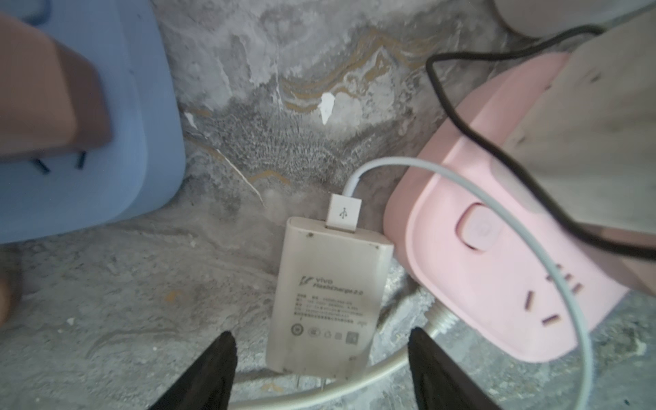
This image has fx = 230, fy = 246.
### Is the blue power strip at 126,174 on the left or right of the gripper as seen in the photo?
Left, I think.

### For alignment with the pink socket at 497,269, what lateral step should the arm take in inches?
Estimate: 2.8 inches to the right.

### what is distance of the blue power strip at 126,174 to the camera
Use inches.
Roughly 3.1 inches from the viewpoint.

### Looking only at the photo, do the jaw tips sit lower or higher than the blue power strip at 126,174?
The jaw tips are lower in the photo.

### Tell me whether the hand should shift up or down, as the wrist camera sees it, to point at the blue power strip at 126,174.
Needs to go up.

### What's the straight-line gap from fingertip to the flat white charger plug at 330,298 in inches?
0.7 inches, roughly.

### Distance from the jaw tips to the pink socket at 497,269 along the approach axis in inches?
Roughly 0.4 inches.

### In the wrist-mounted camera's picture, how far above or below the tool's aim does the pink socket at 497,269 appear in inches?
Estimate: 1.1 inches up.

